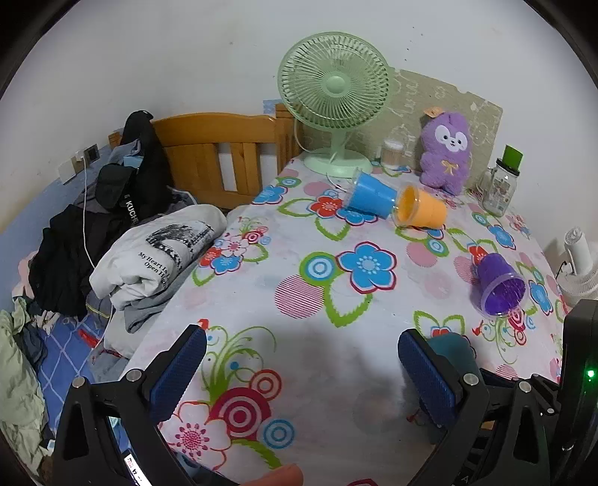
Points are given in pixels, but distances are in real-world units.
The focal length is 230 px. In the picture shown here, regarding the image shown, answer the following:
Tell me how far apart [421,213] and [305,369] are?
284 millimetres

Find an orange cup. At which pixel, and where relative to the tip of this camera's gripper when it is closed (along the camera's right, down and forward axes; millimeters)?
(422, 211), offset (193, -112, 191)

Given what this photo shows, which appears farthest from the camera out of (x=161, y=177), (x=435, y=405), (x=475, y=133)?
(x=161, y=177)

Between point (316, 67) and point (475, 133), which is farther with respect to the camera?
point (475, 133)

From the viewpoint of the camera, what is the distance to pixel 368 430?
15.7 cm

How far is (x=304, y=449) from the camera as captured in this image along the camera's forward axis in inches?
5.76

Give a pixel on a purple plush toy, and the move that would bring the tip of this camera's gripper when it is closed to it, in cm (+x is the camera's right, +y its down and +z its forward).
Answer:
(447,150), offset (35.2, -30.0, 29.3)

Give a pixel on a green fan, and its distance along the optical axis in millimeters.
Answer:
(335, 97), 337 millimeters

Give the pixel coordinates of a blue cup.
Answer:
(372,194)

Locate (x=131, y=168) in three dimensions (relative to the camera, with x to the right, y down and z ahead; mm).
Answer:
(-570, -311, 572)

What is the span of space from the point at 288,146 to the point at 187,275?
44.3 centimetres

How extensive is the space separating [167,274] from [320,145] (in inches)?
20.82

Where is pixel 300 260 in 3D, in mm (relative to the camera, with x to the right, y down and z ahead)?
(0, 0, 306)

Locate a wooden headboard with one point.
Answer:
[217, 157]

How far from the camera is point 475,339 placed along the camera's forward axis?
212mm

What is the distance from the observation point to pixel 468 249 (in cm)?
33.0

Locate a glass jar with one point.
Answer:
(503, 185)

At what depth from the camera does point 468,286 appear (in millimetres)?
272

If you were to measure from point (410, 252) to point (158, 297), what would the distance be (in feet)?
1.522

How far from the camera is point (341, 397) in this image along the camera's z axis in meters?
0.182

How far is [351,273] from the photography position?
0.290 metres

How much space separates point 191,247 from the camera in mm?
478

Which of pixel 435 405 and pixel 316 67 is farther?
pixel 316 67
